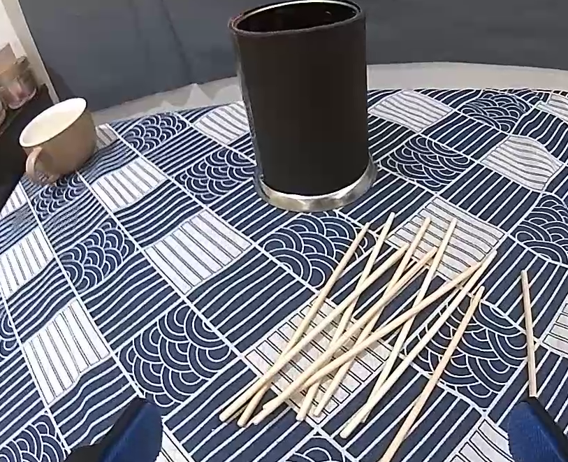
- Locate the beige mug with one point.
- (59, 138)
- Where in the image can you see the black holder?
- (301, 99)
